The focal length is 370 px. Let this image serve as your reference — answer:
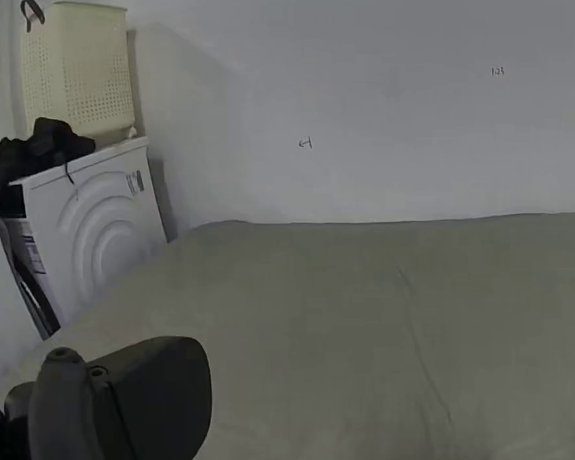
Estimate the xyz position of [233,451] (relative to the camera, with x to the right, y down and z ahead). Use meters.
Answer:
(-0.097, 0.303, 0.469)

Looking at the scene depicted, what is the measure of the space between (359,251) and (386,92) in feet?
1.641

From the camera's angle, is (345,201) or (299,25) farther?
(345,201)

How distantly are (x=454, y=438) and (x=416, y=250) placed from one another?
1.917 ft

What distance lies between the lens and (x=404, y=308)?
69.9 centimetres

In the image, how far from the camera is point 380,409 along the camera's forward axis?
48.6 cm

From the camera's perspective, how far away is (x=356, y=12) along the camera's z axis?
1.000 m

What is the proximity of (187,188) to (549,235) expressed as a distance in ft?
4.223

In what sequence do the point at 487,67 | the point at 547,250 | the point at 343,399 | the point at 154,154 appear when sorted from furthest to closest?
the point at 154,154 → the point at 487,67 → the point at 547,250 → the point at 343,399

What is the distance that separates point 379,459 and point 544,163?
101.7cm

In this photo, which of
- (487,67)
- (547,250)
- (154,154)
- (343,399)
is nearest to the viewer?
(343,399)

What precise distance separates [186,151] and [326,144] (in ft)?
1.862

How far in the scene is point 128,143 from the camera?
4.035ft

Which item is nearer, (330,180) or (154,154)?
(330,180)

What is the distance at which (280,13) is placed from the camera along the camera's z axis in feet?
3.576

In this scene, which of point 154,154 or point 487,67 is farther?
point 154,154

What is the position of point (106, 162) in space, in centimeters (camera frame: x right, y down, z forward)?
(-60.1, -18.8, 113.7)

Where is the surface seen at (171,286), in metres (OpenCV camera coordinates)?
(-0.307, 0.149, 0.959)

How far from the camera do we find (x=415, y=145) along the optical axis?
3.561 feet

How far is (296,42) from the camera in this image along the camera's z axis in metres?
1.106

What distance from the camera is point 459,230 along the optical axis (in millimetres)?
982

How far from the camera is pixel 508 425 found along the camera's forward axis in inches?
15.31

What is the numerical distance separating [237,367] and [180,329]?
0.632 ft
